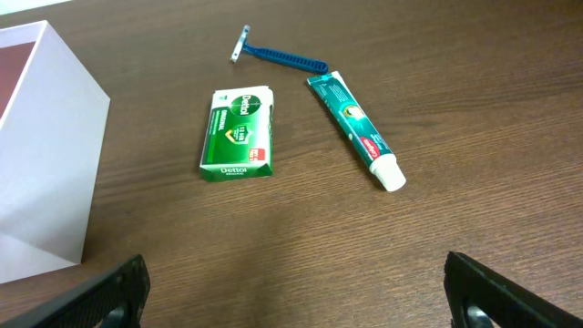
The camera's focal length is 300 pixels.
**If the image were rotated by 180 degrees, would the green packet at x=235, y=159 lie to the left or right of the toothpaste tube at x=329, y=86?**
right

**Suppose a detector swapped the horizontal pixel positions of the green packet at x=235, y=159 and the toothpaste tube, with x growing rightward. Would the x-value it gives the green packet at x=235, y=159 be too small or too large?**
too large

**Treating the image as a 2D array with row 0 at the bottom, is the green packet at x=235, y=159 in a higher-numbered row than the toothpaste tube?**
no

